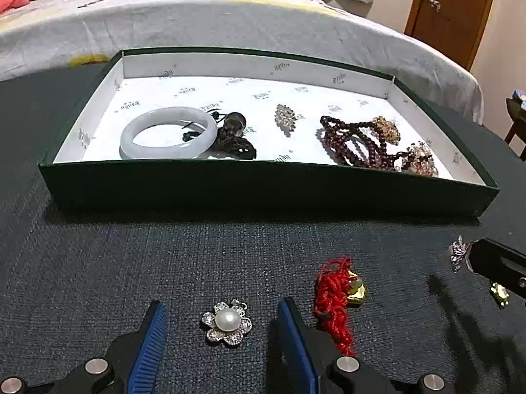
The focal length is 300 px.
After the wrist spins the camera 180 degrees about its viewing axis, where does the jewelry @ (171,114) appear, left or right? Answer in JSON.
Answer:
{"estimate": "right"}
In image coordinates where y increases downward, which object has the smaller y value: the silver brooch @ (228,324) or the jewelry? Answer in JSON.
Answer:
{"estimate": "the jewelry"}
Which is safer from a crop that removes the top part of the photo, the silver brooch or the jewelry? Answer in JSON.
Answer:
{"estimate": "the silver brooch"}
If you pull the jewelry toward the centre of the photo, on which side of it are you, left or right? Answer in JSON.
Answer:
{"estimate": "right"}
